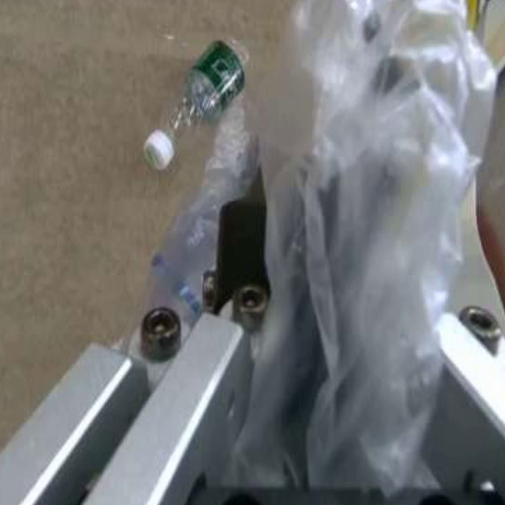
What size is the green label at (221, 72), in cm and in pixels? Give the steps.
Real size ≈ 4.4 cm
Edges: (210, 81), (238, 60)
Apparent size = √((238 − 210)² + (81 − 60)²) = 35 px
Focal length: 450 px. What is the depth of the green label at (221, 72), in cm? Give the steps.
Depth = focal length × real size ÷ apparent size = 450 × 4.4 ÷ 35 = 56.6 cm
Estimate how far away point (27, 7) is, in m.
0.525
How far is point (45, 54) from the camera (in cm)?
51.6
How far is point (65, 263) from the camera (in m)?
0.454
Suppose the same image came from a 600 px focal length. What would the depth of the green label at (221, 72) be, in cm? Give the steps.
Depth = focal length × real size ÷ apparent size = 600 × 4.4 ÷ 35 = 75.4 cm
